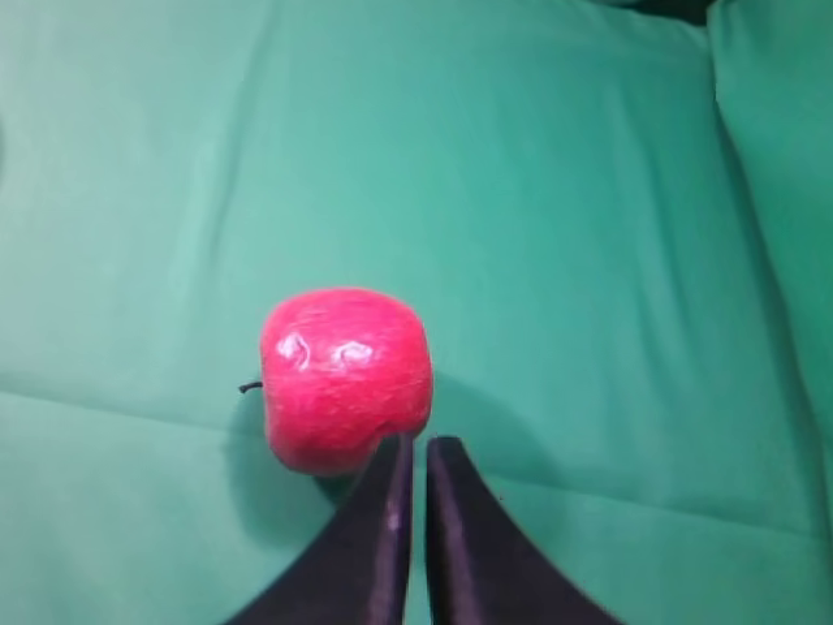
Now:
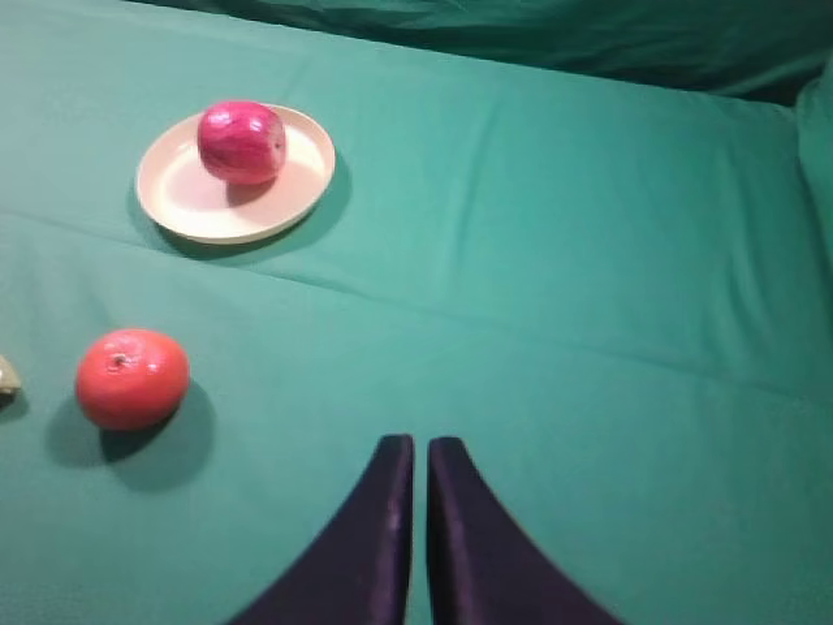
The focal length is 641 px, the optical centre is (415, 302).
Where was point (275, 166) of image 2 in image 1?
out of view
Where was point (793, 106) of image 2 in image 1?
[704, 25]
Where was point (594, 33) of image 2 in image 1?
out of view
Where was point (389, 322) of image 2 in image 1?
[64, 455]
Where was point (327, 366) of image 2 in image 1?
out of view
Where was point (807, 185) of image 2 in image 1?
[733, 150]
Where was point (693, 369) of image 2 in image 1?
[596, 486]
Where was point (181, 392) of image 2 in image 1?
out of view
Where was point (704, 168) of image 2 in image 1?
[594, 124]
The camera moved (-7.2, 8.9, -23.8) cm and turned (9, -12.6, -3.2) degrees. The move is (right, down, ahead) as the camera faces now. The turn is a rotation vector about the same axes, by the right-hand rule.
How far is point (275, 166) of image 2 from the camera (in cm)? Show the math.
Match in image 1: out of view, so can't triangulate
Estimated depth ≈ 60.4 cm
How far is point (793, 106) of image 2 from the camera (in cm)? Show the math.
Match in image 1: (704, 25)
Lens distortion: small
With the camera's turn undone = (704, 25) rotated by (-9, 12.6, 3.2) degrees = (887, 131)
Shift in x = 887 - 793 = 94 px
Pixels from centre = 887 - 415 = 472 px
Depth = (focal length × move right - pixels from centre × move ahead) / shift = (641 × (-7.2) - 472 × (-23.8)) / 94 = (-4615.2 - (-11233.6)) / 94 = 6618.4 / 94 = 70.4 cm
